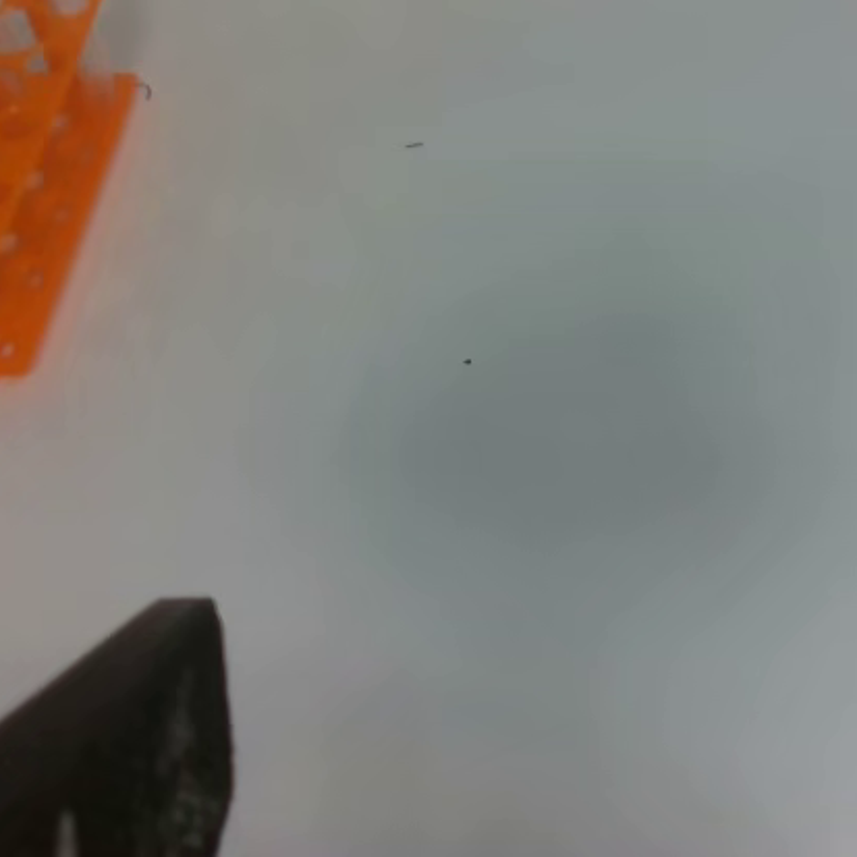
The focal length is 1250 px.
what sideways move puts the gripper in line with the test tube rack at (15,135)? Use inches.
=> 8.3 to the left
Ignoring left-right and up-down, how far ahead of the fingers along the approach axis is the test tube rack at (15,135)? Use inches. Digits only.
=> 14.5
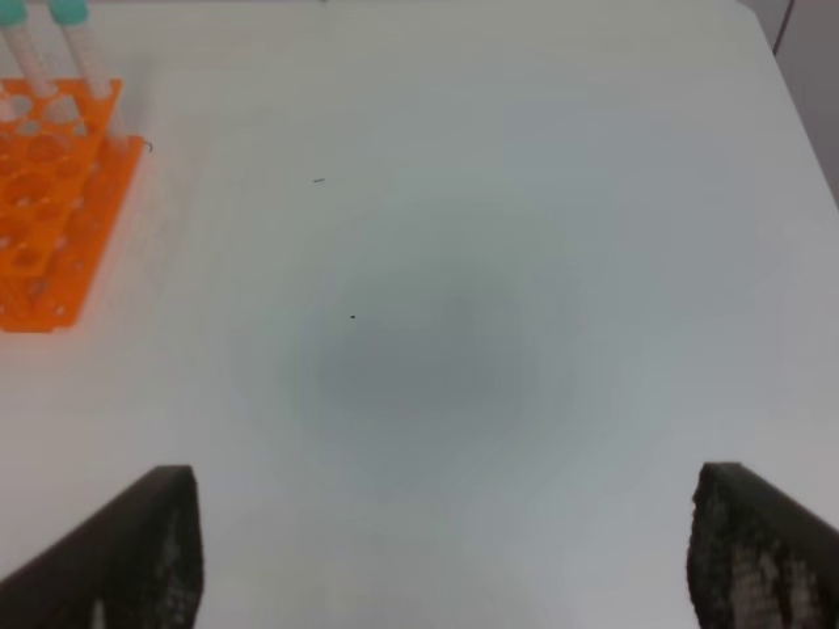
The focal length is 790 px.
what sideways move puts the gripper in line with the test tube rack at (66,176)? Use inches.
=> 8.2 to the left
Ignoring left-right and up-down, how far ahead of the fingers along the approach axis is the test tube rack at (66,176)? Use inches. Digits only.
=> 14.5
